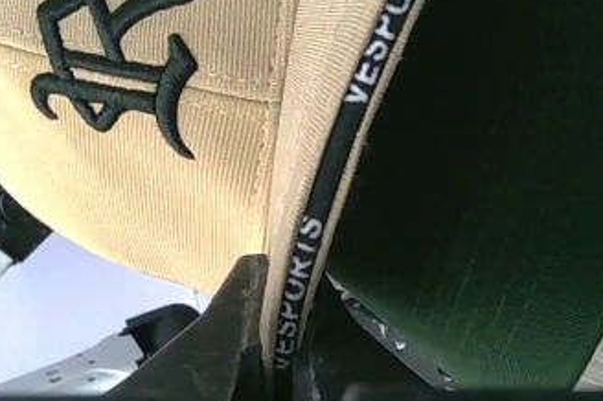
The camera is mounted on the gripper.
Q1. which way from the jaws is the green cap near <523, 124> in the image, right or left?
A1. Right.

Q2. Would a 0.5 in advance along the gripper axis move the fingertips beyond the level of the green cap near <523, 124>?
A2. No.

